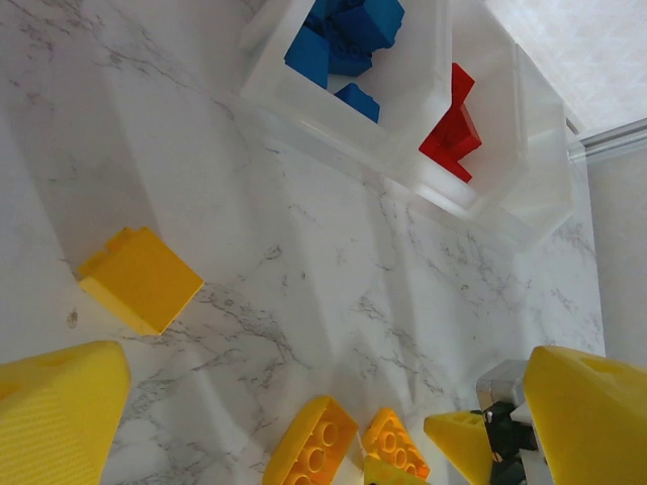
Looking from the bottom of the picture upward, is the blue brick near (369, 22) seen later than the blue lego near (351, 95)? yes
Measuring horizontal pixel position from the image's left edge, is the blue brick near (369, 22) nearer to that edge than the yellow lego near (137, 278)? no
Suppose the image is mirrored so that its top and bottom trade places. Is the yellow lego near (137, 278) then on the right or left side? left
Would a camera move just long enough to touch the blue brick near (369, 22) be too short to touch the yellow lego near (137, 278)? no
